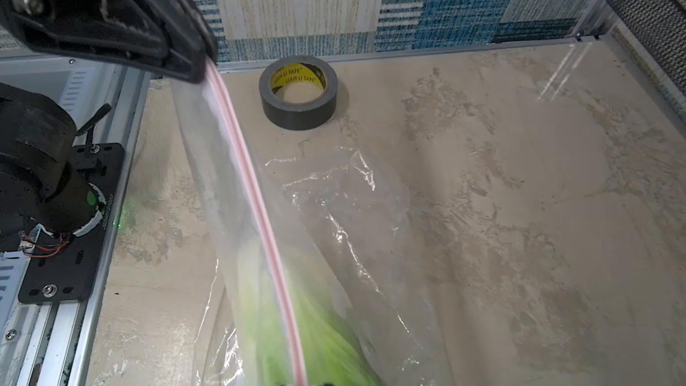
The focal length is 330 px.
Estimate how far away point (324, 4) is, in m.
0.515
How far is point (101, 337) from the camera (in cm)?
32.7
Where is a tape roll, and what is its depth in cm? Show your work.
Pixel: (298, 68)
Opposite edges: (260, 92), (336, 92)
Size in the image = 336 - 260 = 76 px
True size: about 10.2 cm
Depth = focal length * true size / size in the image = 330 * 10.2 / 76 = 44.3 cm
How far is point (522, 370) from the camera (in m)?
0.300
